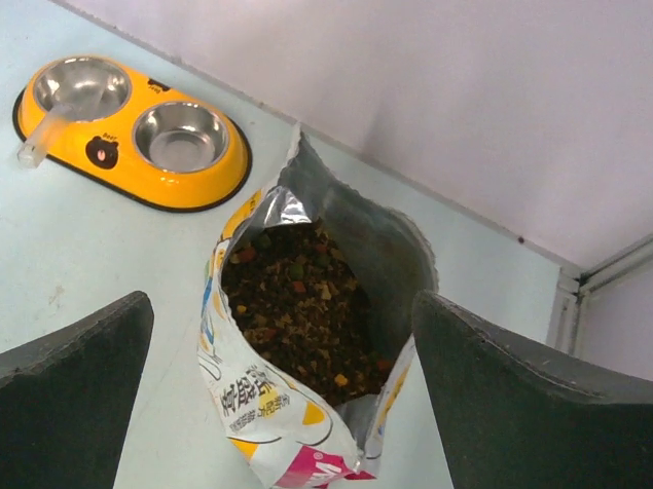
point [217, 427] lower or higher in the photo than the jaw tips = lower
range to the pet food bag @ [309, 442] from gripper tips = 19 cm
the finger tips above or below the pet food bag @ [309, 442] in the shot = above
